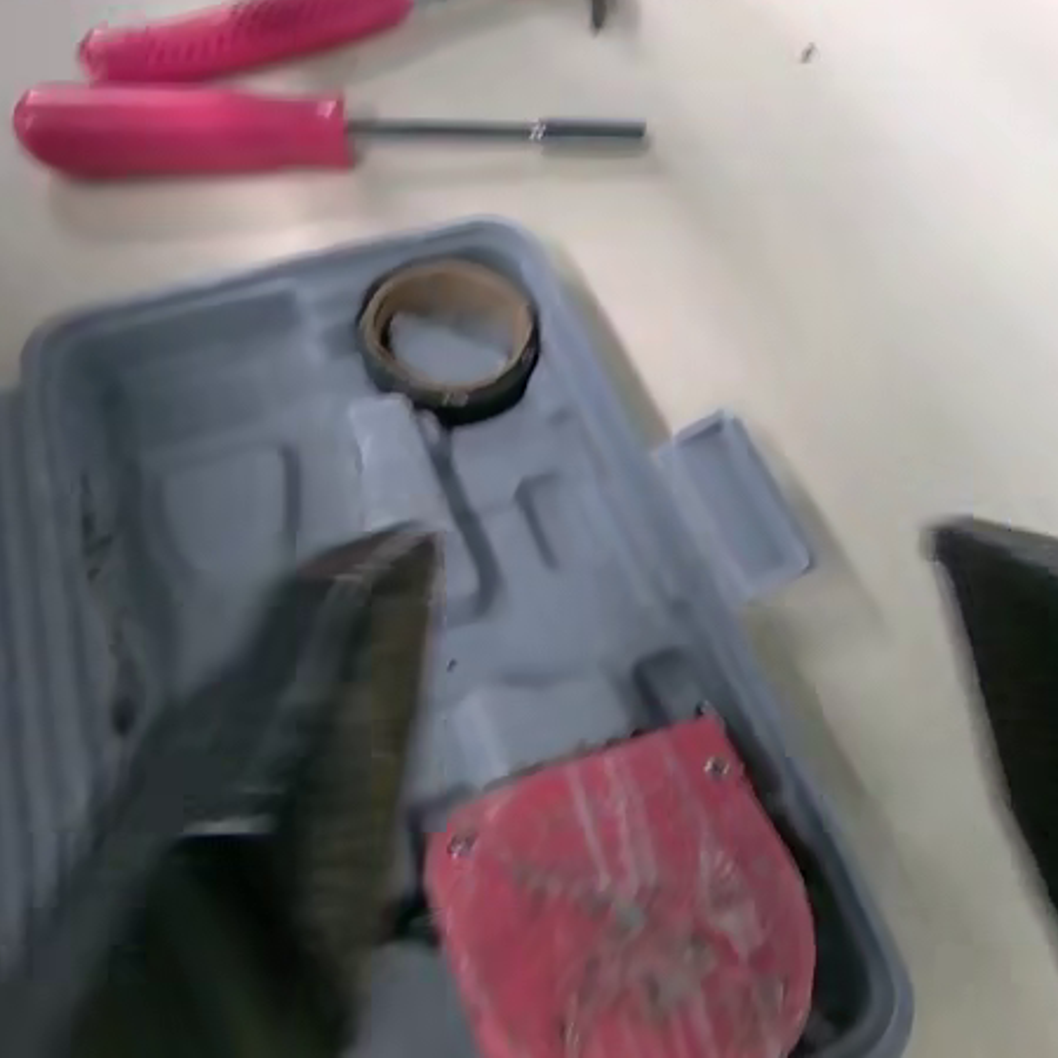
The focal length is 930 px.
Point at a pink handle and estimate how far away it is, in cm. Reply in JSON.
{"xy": [311, 17], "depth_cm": 27.1}
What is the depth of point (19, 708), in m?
0.16
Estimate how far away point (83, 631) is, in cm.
16.9
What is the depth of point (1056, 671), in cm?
7.6
